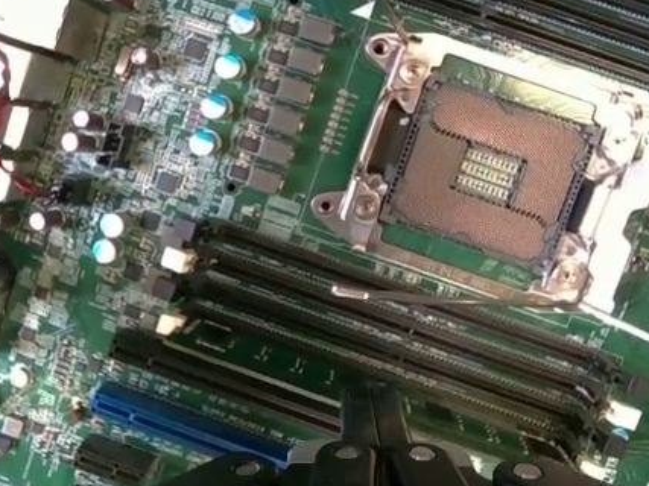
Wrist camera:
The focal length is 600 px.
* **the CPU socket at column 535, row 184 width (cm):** 8.7
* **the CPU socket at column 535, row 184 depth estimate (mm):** 198
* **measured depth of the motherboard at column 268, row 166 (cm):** 20.3
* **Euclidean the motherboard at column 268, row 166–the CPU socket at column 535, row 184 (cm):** 8.9
